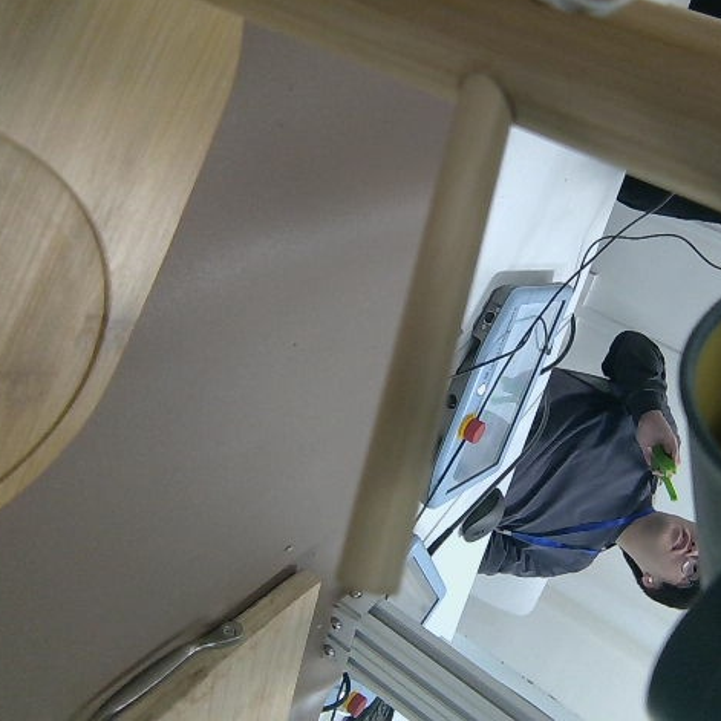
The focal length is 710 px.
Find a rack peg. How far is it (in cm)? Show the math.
Location: (421, 340)
Edges: (365, 591), (494, 85)
Apparent span = sqrt((494 - 365)^2 + (591 - 85)^2) = 522 px
Real span ≈ 8.5 cm
Depth = focal length * real span / apparent span = 710 * 8.5 / 522 = 11.6 cm
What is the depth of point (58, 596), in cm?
27.1
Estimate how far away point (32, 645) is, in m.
0.27
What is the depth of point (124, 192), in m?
0.20
